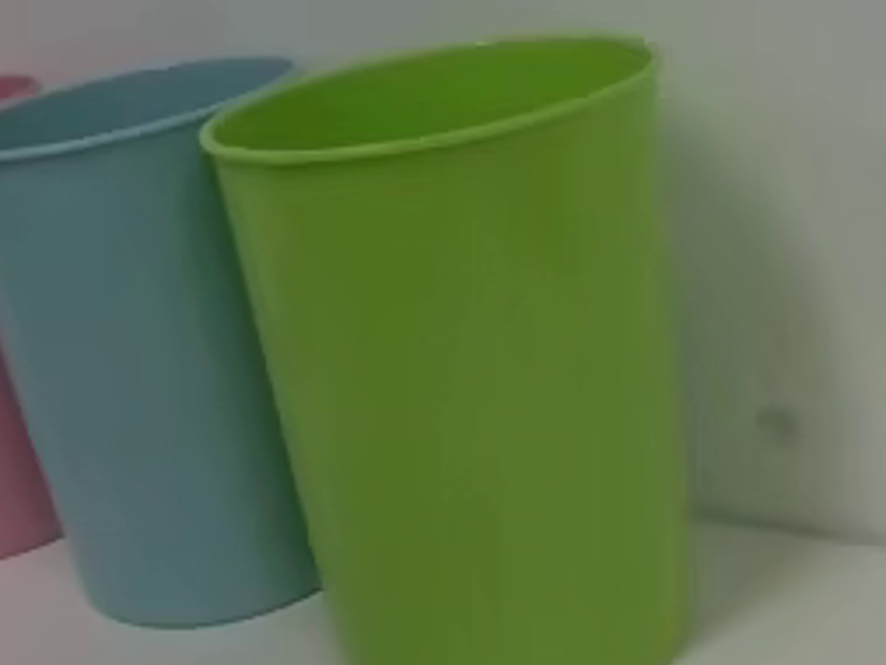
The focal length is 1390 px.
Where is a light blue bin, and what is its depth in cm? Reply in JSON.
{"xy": [103, 260], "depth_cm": 54.0}
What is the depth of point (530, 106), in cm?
54.8
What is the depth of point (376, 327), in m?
0.46
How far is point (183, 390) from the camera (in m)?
0.57
